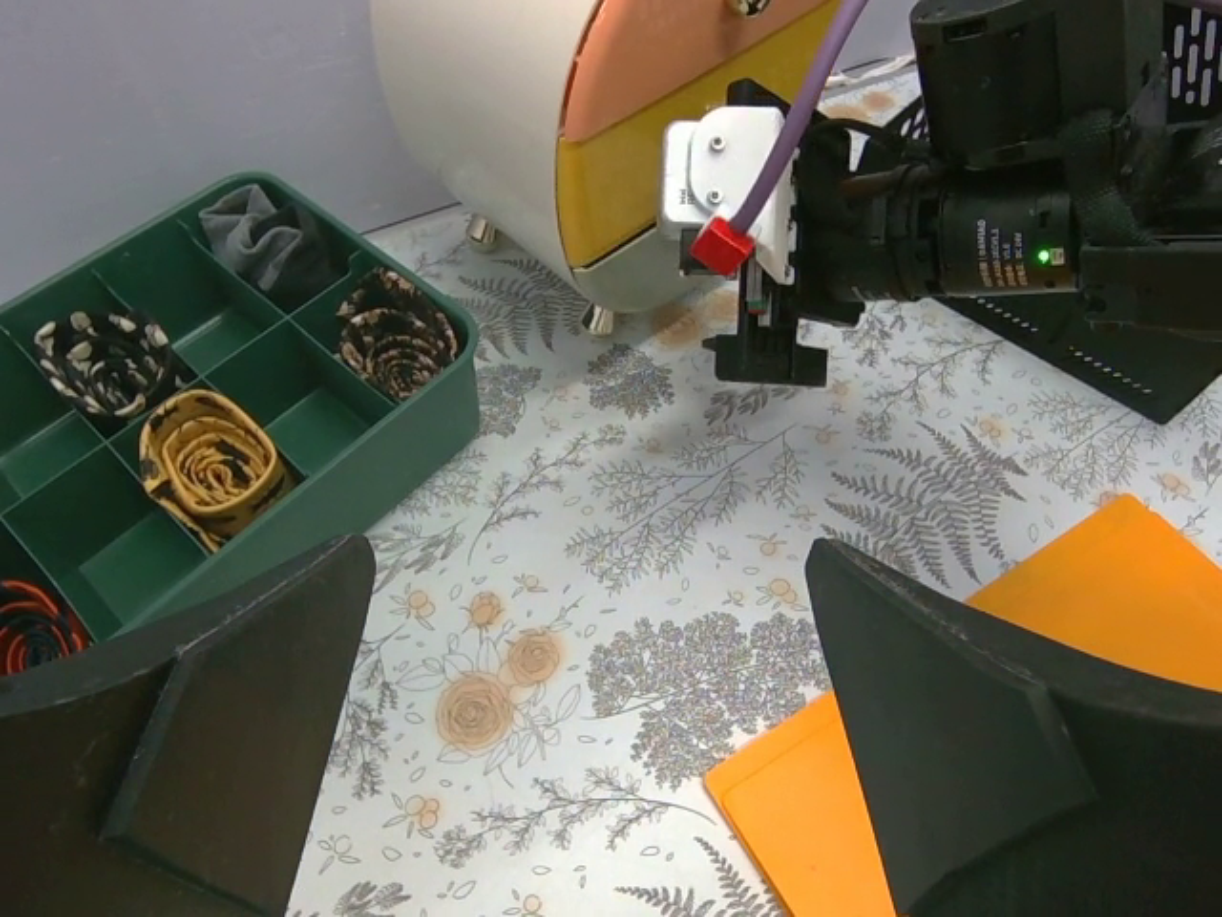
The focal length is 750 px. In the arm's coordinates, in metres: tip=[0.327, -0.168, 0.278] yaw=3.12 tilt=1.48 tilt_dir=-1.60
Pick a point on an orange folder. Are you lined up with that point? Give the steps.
Orange folder: at (1121, 587)
Where the gripper would land if it went straight down: (591, 805)
Error right in the image ≈ 0.295 m
Error up in the image ≈ 0.110 m
Image right, in the arm's axes = (cos(yaw), sin(yaw)) = (cos(3.12), sin(3.12)) = (-1.000, 0.022)
Image up, in the arm's axes = (-sin(yaw), cos(yaw)) = (-0.022, -1.000)
Move = error right × image right + error up × image up = 0.295 × (-1.000, 0.022) + 0.110 × (-0.022, -1.000) = (-0.297, -0.104) m
New position = tip + move = (0.327, -0.168) + (-0.297, -0.104) = (0.030, -0.272) m
Length of the move = √((-0.297)² + (-0.104)²) = 0.315 m
Lined up (within 0.02 m)? 0.315 ≥ 0.02, so no
